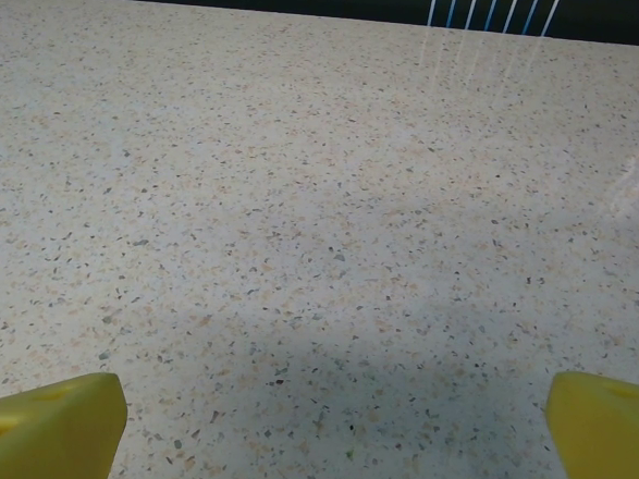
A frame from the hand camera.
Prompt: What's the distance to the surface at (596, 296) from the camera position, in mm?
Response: Estimated at 205 mm.

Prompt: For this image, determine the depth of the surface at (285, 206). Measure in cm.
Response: Close to 23.8 cm.

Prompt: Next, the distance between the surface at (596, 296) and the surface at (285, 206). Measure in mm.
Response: Estimated: 165 mm.

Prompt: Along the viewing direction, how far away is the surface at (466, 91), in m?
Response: The camera is 0.320 m from the surface at (466, 91).

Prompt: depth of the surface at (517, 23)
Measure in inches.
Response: Its depth is about 15.9 in.

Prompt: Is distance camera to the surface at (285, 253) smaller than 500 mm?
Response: yes

